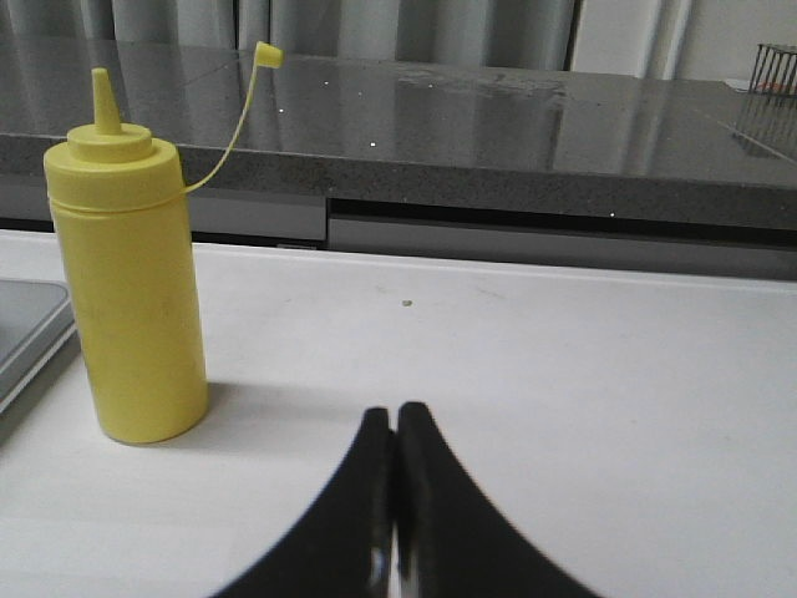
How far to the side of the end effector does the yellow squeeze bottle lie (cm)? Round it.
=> 13 cm to the left
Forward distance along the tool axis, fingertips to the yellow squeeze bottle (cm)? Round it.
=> about 18 cm
